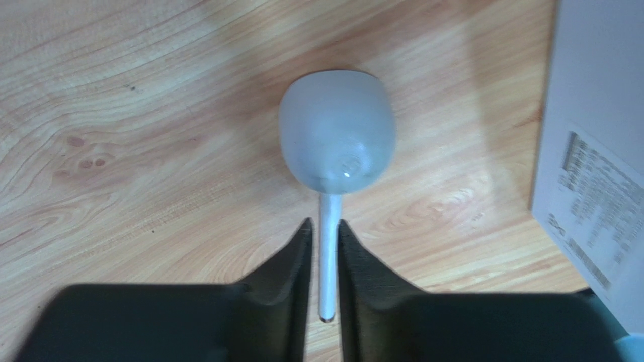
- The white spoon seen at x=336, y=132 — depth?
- 10.8 cm.
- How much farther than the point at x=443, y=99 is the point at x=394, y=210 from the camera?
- 3.9 cm.
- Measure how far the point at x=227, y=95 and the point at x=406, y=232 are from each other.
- 12.2 cm.
